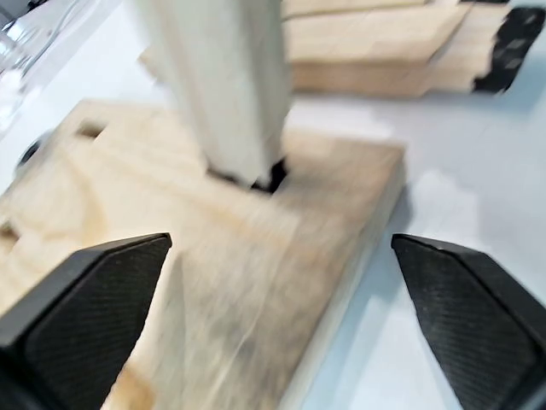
[INFO] the point at x=382, y=64 z distance from camera: 5.3 inches
[INFO] closer to viewer the point at x=305, y=327 vs the point at x=131, y=149: the point at x=305, y=327
[INFO] the point at x=144, y=177 range from camera: 5.2 inches
[INFO] farther of the point at x=237, y=152 and the point at x=27, y=92: the point at x=27, y=92
[INFO] depth at the point at x=443, y=337: 2.8 inches
